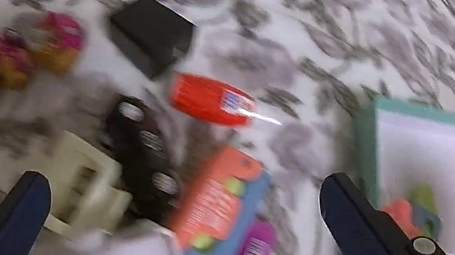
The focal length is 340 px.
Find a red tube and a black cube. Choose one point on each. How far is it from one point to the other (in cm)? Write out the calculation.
Red tube: pixel (212, 99), depth ≈ 21.0 cm
Black cube: pixel (152, 34), depth ≈ 21.8 cm
Difference across the image ≈ 5.7 cm
Depth difference = 21.8 − 21.0 = 0.8 cm
Distance = √(difference across the image² + depth difference²) = √(5.7² + 0.8²) = 5.8 cm
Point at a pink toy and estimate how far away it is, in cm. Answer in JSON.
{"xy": [38, 52], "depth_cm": 20.0}
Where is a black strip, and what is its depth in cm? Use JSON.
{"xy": [141, 154], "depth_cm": 17.3}
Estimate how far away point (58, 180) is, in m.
0.162
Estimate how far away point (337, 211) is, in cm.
9.5
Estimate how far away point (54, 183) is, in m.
0.160
